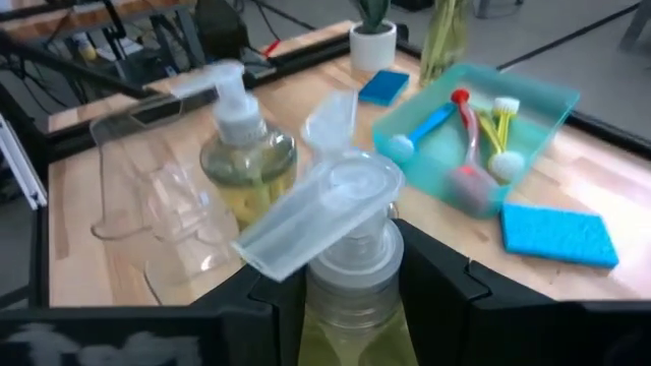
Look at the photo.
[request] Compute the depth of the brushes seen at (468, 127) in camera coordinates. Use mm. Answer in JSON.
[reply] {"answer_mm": 505}
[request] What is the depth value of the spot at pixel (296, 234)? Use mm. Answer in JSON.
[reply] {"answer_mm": 78}
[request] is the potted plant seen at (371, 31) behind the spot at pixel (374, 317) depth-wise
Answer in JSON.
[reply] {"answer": true}
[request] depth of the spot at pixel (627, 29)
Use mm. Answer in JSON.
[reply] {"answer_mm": 2400}
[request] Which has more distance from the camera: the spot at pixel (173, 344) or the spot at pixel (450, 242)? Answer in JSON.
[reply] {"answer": "spot at pixel (450, 242)"}
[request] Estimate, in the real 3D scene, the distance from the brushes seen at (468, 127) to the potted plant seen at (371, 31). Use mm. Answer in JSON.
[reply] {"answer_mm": 298}
